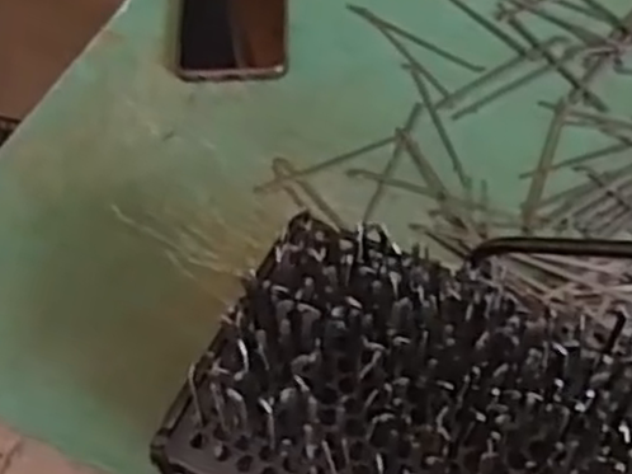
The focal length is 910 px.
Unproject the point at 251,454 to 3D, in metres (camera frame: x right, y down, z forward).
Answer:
(-0.028, 0.095, 0.391)

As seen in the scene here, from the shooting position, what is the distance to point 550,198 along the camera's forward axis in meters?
0.571

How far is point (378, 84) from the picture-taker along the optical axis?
24.76 inches

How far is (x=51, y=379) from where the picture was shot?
512 mm

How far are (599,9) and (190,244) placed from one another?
1.104 feet

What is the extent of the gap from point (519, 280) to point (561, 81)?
167 mm

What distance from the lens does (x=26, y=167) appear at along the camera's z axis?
60.1 centimetres

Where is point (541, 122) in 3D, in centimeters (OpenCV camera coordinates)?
(14.9, -7.4, 60.6)

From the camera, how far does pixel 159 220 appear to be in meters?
0.575

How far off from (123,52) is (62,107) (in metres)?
0.061

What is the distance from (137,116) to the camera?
2.044ft

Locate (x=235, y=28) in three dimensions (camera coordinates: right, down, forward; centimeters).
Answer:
(-5.6, -14.5, 65.9)

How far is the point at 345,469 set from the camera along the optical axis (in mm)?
385

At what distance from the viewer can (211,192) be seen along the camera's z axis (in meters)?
0.588

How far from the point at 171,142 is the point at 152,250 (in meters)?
0.087

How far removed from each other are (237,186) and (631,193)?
247mm

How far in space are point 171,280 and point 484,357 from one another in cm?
23.7

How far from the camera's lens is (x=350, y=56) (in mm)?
644
